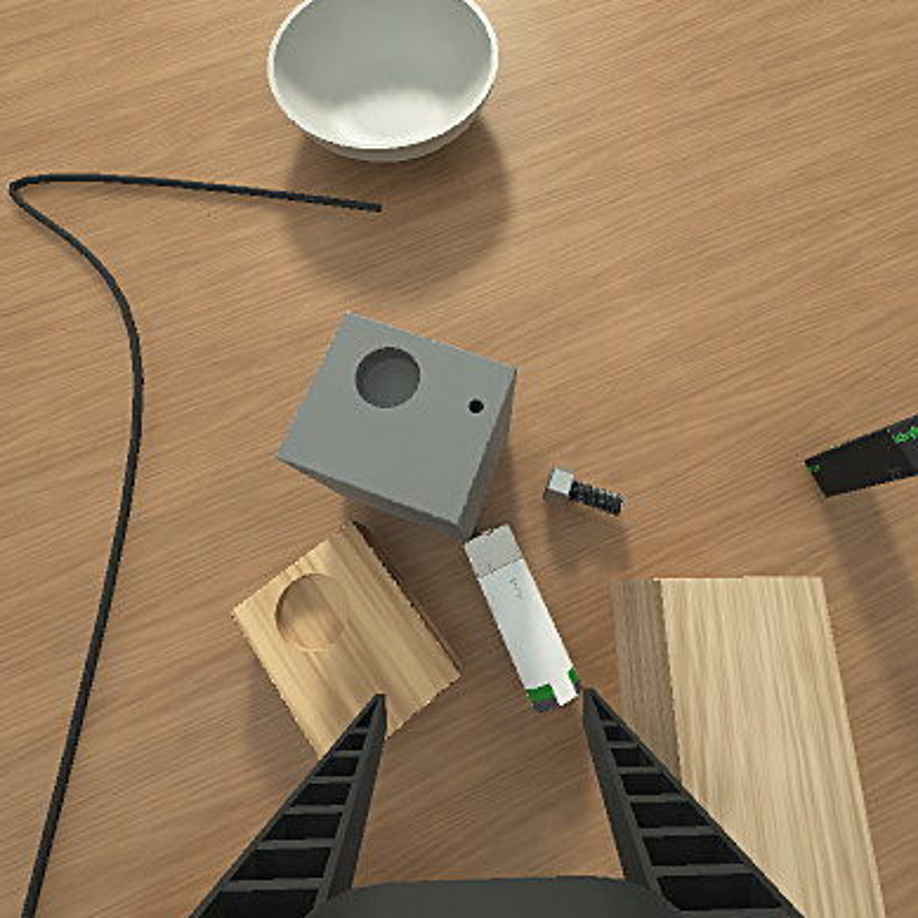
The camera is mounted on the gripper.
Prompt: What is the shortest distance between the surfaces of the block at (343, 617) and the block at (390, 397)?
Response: 0.9 cm

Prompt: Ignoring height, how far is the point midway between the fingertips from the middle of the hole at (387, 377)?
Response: 10.7 cm

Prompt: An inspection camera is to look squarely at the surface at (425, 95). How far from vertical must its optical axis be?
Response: 0 degrees

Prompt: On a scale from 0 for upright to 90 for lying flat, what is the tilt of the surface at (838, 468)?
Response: 0 degrees

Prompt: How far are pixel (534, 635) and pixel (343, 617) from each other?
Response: 7.6 cm

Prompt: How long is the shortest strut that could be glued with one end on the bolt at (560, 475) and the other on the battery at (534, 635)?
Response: 1.9 cm

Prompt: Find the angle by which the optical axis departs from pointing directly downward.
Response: 14 degrees

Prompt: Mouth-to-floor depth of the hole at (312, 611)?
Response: 0.6 cm

